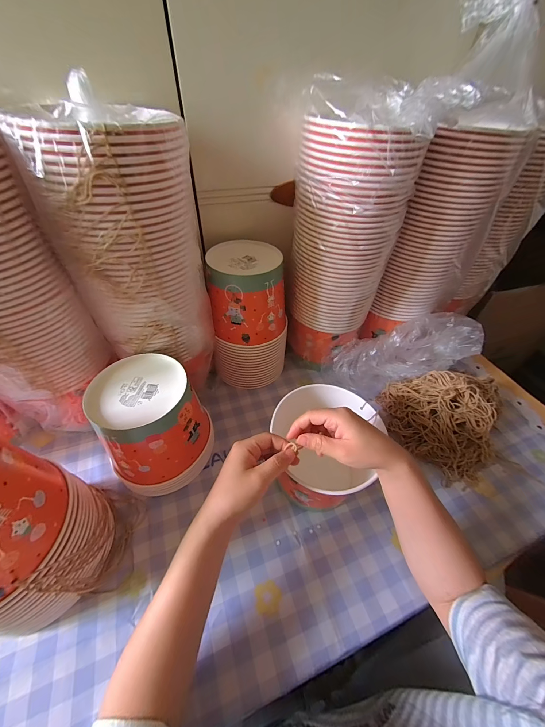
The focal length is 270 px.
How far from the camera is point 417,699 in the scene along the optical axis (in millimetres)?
306

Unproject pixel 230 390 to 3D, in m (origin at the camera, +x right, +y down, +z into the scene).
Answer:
(-0.093, 0.059, 0.589)

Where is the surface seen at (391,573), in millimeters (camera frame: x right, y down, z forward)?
(168, 296, 381)

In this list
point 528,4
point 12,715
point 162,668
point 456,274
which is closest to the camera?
point 162,668

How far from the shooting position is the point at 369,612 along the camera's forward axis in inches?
13.88

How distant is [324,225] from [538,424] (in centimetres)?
62.2

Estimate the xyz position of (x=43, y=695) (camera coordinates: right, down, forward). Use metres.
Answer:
(-0.251, 0.363, 0.296)

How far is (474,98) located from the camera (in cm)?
26.2

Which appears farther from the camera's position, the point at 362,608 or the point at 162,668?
the point at 362,608

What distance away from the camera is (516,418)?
1.911 ft

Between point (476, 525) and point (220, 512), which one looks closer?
point (220, 512)

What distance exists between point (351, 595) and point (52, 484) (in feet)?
1.299

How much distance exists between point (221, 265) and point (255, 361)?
0.197 metres

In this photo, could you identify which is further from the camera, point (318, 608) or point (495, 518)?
point (495, 518)

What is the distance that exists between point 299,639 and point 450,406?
42.3 centimetres

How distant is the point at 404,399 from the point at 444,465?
0.431ft

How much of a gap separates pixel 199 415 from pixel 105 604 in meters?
0.259

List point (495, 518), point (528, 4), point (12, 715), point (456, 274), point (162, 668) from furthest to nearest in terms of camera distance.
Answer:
point (456, 274) > point (495, 518) > point (528, 4) > point (12, 715) > point (162, 668)

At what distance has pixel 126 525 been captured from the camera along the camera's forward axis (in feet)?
1.331

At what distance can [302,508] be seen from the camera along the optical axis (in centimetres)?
43.5

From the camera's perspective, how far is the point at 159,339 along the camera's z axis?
1.332 ft

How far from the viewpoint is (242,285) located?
452 mm

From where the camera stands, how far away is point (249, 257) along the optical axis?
477mm
